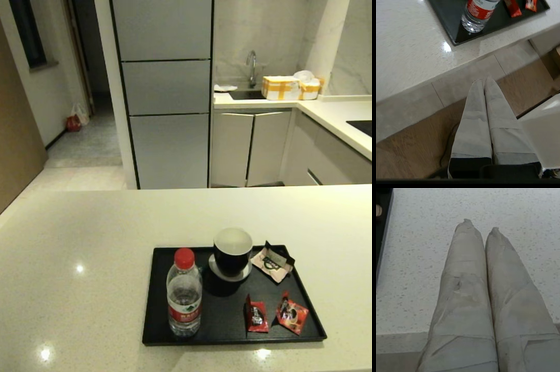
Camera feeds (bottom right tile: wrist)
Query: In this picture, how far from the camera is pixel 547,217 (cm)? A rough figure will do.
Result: 47 cm from the camera.
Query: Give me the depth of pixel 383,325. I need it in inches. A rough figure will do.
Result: That's 14 in.
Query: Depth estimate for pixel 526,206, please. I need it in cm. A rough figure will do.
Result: The depth is 49 cm.
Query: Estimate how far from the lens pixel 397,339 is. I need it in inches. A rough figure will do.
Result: Roughly 14 in.
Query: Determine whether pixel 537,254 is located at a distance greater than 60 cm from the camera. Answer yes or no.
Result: no
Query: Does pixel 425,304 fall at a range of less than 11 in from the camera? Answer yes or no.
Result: no
